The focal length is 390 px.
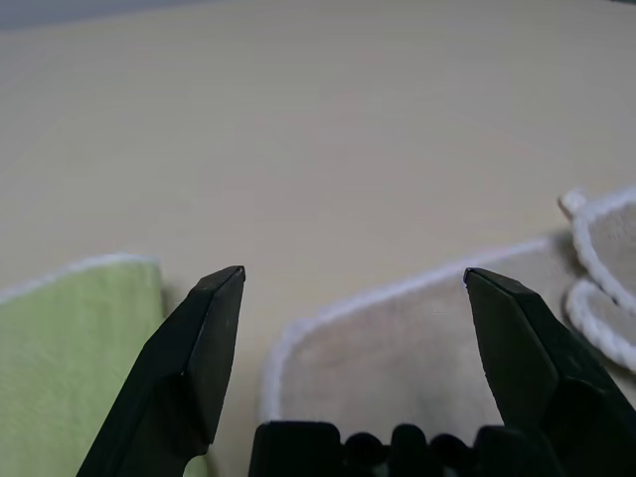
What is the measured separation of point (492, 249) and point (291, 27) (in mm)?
562

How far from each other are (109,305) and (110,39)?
2.091ft

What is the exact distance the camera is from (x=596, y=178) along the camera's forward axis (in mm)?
309

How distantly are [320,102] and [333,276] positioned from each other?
0.836ft

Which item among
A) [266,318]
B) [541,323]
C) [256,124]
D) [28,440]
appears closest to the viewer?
[541,323]

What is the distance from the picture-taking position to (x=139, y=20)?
2.336 feet

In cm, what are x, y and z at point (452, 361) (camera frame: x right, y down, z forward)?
(6.6, 5.9, 19.2)

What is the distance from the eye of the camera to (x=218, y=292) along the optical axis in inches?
4.06

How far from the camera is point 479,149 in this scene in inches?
13.60

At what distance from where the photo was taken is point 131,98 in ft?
1.471

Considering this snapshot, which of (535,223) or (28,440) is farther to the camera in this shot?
(535,223)

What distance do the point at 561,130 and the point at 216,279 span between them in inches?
15.14

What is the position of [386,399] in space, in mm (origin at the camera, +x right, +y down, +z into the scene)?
(31, 73, 179)

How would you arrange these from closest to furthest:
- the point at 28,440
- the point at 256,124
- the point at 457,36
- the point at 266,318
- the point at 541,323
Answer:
the point at 541,323 → the point at 28,440 → the point at 266,318 → the point at 256,124 → the point at 457,36

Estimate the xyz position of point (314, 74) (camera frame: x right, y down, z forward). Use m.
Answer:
(-0.005, -0.210, 0.488)

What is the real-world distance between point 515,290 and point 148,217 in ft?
0.842

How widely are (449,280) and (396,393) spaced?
0.265 ft

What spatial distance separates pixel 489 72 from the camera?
1.593 feet

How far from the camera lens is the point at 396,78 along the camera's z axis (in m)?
0.473

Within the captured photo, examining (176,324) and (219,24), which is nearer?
(176,324)

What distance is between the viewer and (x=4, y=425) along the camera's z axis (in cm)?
13.1

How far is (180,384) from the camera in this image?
79 mm

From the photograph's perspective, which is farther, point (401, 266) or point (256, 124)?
point (256, 124)
